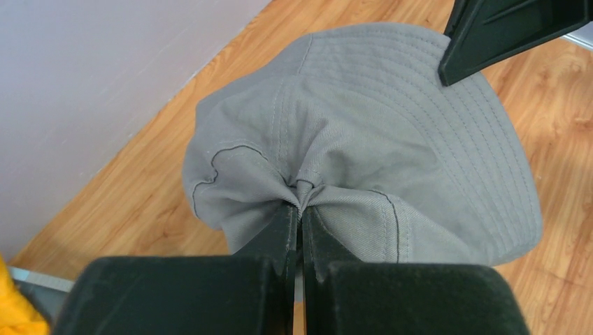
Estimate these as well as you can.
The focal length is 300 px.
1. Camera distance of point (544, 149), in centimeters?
47.1 centimeters
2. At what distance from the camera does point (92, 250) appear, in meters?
0.420 meters
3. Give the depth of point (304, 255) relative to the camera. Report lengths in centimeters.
8.4 centimeters
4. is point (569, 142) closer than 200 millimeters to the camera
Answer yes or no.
no
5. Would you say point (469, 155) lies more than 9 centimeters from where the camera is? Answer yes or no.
yes
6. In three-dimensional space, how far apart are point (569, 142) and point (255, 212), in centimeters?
56.4 centimeters
